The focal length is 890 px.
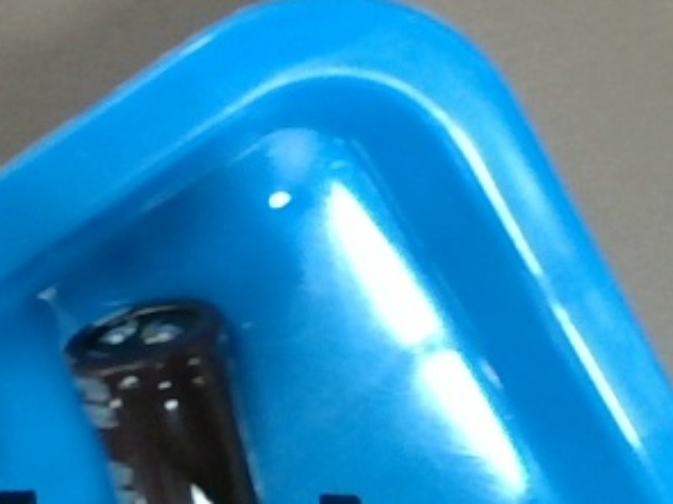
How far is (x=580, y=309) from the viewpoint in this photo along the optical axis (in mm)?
157

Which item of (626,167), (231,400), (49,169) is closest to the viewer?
(49,169)

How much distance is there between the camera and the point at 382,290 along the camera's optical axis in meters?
0.181

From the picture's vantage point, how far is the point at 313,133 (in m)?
0.165

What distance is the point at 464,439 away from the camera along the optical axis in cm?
19.5

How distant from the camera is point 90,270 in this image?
166 mm

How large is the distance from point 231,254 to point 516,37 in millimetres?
70

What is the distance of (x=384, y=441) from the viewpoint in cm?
19.1

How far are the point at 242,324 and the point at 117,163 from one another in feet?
0.177

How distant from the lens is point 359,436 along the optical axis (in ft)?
0.621

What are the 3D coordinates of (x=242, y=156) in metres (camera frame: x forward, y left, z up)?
(0.166, 0.018, 0.018)

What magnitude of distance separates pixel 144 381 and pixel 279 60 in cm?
5.7

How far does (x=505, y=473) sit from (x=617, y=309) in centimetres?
5.7

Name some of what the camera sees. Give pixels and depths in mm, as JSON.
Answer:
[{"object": "dark brown capacitor", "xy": [181, 477], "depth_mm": 150}]

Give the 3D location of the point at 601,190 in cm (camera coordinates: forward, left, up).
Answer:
(19.0, -5.4, 1.3)

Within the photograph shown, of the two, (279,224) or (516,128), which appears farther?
(279,224)

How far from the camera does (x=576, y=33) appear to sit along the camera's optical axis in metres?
0.180

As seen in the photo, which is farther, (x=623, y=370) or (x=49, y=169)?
(x=623, y=370)
